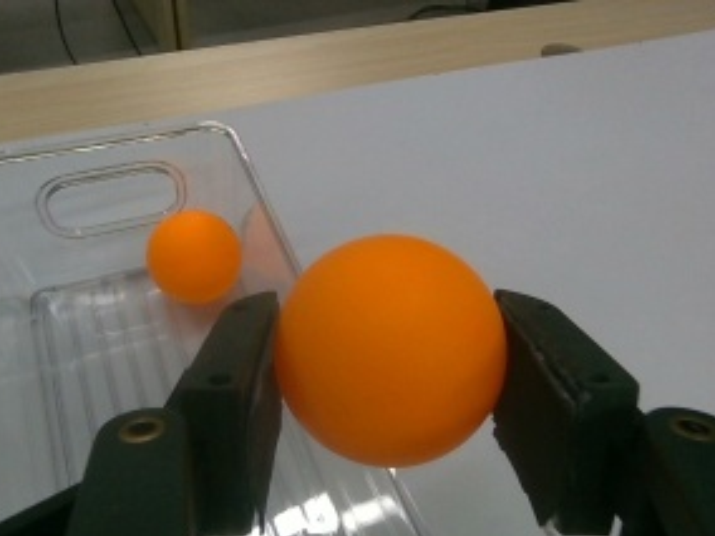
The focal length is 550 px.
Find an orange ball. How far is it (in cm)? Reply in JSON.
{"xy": [388, 348], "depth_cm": 7.0}
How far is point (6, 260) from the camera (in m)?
0.230
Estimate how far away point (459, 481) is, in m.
0.218
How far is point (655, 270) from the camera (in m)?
0.298
